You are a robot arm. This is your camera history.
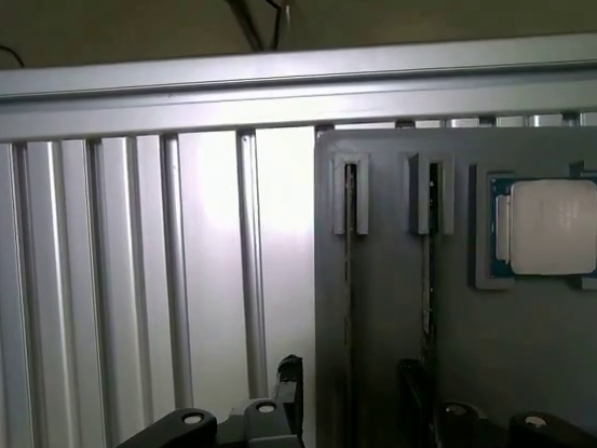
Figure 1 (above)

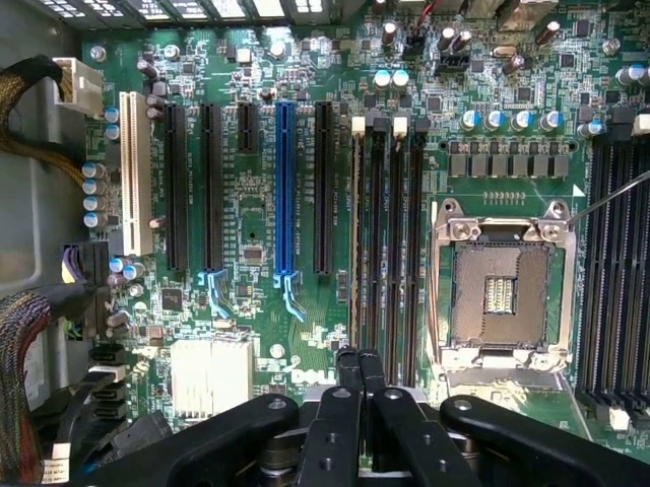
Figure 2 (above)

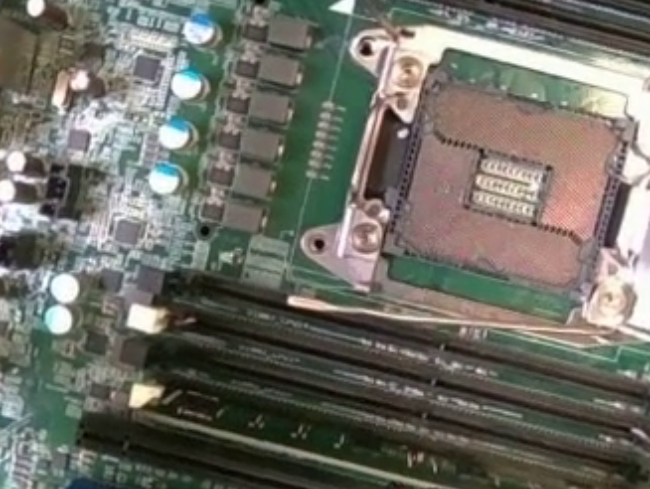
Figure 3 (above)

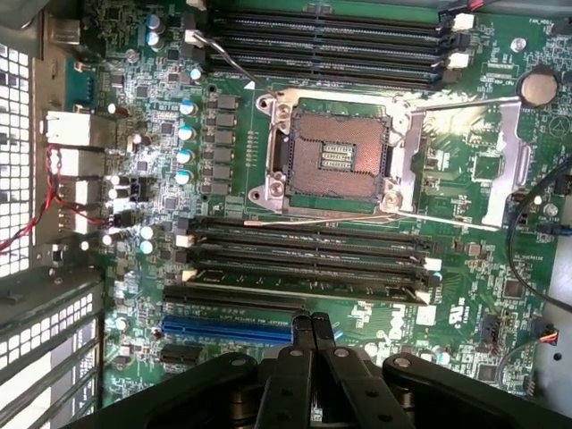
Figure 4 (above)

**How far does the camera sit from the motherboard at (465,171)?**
Approximately 21.3 centimetres.

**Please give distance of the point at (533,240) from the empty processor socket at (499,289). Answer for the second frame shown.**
Approximately 3.1 centimetres.

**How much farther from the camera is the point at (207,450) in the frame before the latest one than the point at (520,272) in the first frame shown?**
3.4 centimetres.

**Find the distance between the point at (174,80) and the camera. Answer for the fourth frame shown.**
Approximately 21.2 centimetres.

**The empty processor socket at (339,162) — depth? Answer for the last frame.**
Approximately 21.3 centimetres.

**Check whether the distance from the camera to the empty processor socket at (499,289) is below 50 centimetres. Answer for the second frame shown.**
Yep.

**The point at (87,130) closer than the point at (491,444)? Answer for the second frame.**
Nope.

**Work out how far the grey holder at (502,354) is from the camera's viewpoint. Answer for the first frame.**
Approximately 19.7 centimetres.

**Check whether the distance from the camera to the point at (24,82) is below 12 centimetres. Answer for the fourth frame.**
Nope.

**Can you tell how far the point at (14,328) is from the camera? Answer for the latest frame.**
Approximately 15.7 centimetres.

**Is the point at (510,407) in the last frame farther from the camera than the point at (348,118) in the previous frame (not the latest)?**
Nope.

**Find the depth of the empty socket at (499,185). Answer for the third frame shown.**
Approximately 21.7 centimetres.

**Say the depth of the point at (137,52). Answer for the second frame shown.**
Approximately 21.7 centimetres.

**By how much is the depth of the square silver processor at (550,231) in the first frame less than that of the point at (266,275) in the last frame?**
3.2 centimetres.

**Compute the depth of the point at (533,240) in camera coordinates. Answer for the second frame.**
Approximately 21.0 centimetres.

